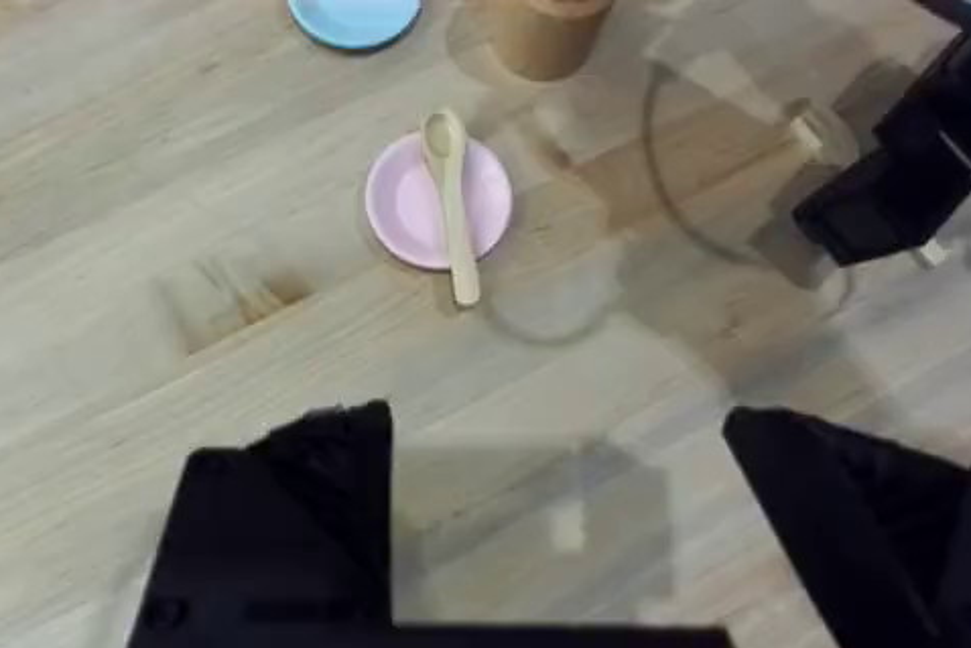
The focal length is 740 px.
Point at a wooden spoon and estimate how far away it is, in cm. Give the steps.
Location: (449, 193)
Edge pixels: (441, 108), (459, 306)
Size in the image = sqrt((459 - 441)^2 + (306 - 108)^2) = 199 px
True size: about 11.1 cm
Depth = focal length * true size / size in the image = 740 * 11.1 / 199 = 41.3 cm
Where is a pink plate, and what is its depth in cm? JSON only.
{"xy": [401, 210], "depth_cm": 40.7}
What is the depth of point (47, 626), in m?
0.368
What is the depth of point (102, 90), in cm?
41.8
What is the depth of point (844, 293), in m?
0.411
